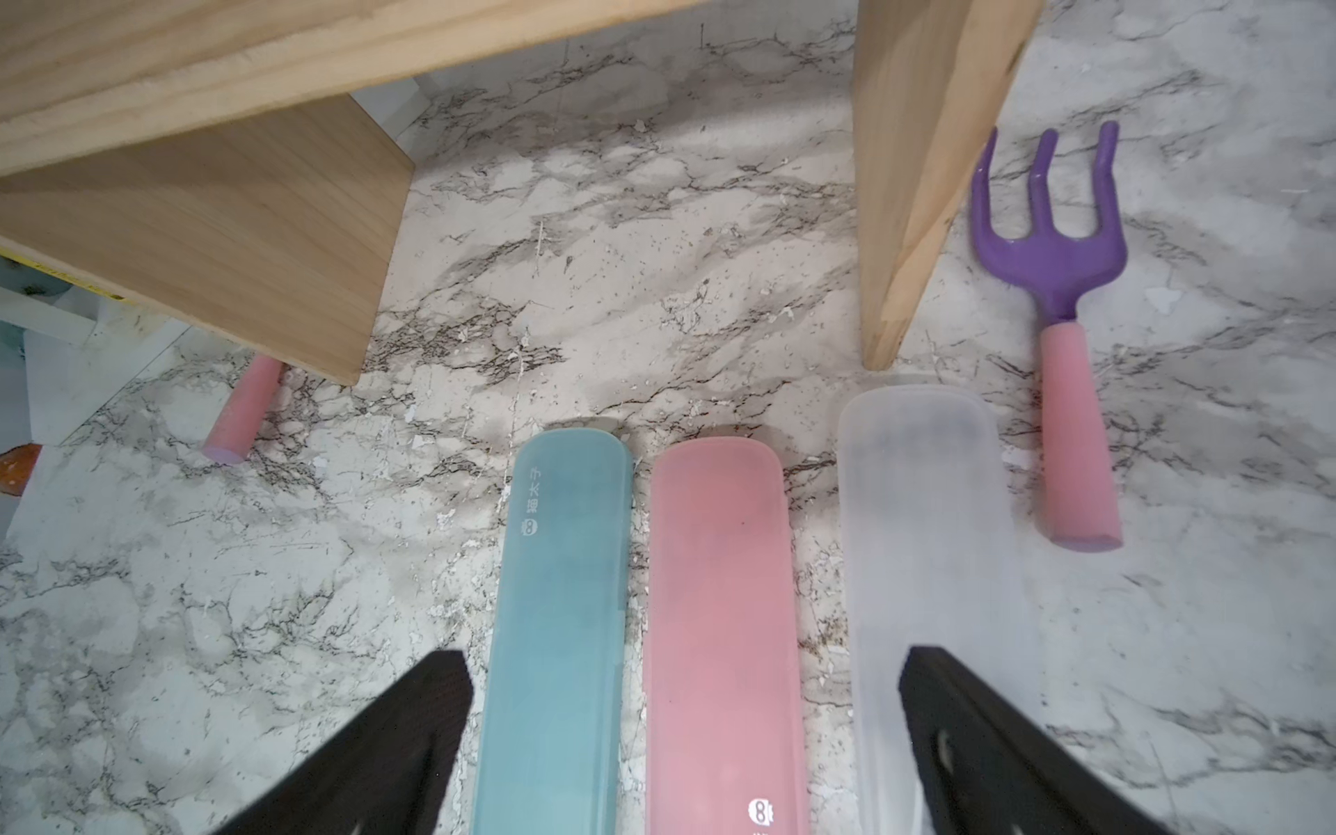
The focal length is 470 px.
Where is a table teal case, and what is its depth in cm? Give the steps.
Position in the image: (554, 671)
Edge pixels: (494, 630), (624, 636)
Size in the image = √((624 - 494)² + (636 - 630)²) = 130 px
Physical size ≈ 7.7 cm
Depth = focal length × physical size / size in the image = 470 × 7.7 / 130 = 27.8 cm
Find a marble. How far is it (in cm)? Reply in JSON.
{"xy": [619, 285], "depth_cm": 33.0}
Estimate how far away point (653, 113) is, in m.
0.37
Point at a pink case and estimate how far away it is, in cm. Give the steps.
Position in the image: (726, 772)
Edge pixels: (647, 638), (796, 635)
Size in the image = √((796 - 647)² + (638 - 635)²) = 149 px
Physical size ≈ 7.7 cm
Depth = focal length × physical size / size in the image = 470 × 7.7 / 149 = 24.3 cm
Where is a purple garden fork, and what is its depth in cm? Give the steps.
Position in the image: (1055, 265)
Edge pixels: (1041, 137), (1073, 549)
Size in the image = √((1073 - 1041)² + (549 - 137)²) = 413 px
Physical size ≈ 20.9 cm
Depth = focal length × physical size / size in the image = 470 × 20.9 / 413 = 23.8 cm
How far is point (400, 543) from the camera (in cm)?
31.7
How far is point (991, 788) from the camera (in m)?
0.08
